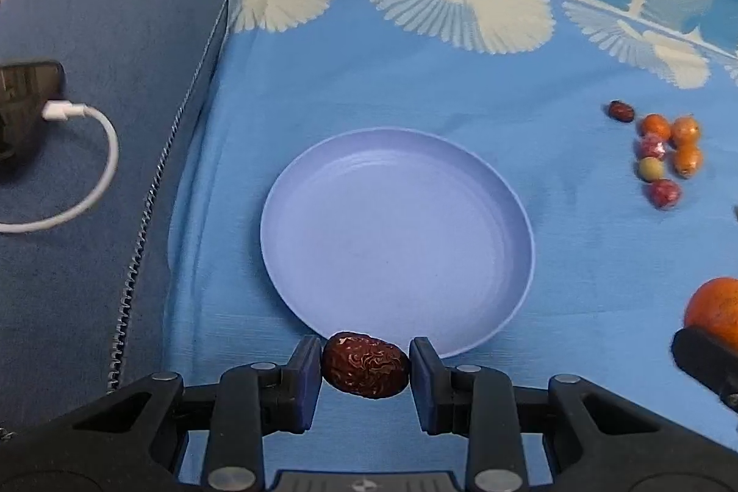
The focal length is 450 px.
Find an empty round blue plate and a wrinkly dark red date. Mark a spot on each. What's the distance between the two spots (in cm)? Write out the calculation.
Empty round blue plate: at (319, 171), depth ≈ 35.9 cm
Wrinkly dark red date: at (364, 365), depth ≈ 13.5 cm
Gap across the image ≈ 9.9 cm
Depth gap = 35.9 - 13.5 = 22.4 cm
Straight-line distance = sqrt(gap across the image^2 + depth gap^2) = sqrt(9.9^2 + 22.4^2) = 24.5 cm
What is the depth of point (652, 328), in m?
0.320
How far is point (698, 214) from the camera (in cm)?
39.3
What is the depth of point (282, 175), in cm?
33.6
